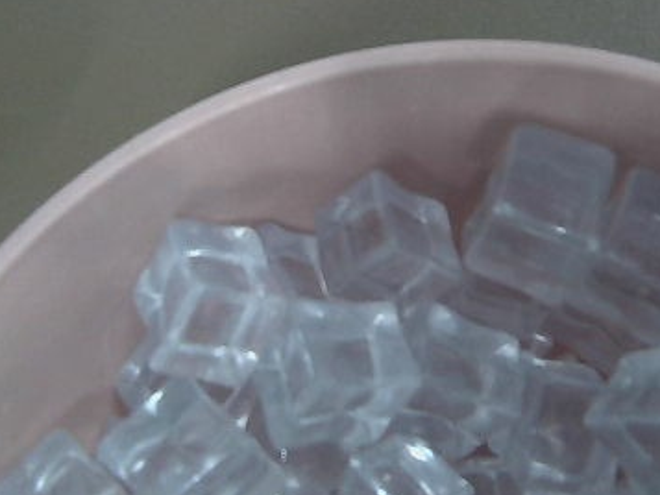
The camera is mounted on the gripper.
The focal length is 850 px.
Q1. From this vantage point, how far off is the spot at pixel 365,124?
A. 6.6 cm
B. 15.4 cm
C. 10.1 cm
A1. B. 15.4 cm

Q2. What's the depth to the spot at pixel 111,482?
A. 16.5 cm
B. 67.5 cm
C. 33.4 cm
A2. A. 16.5 cm

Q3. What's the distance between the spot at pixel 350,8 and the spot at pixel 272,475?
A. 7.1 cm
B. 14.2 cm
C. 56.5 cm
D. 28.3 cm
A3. B. 14.2 cm

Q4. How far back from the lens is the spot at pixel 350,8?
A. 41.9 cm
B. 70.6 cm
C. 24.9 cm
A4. C. 24.9 cm

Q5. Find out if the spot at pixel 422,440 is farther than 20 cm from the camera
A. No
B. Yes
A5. A. No

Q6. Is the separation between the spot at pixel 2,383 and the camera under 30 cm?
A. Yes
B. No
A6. A. Yes

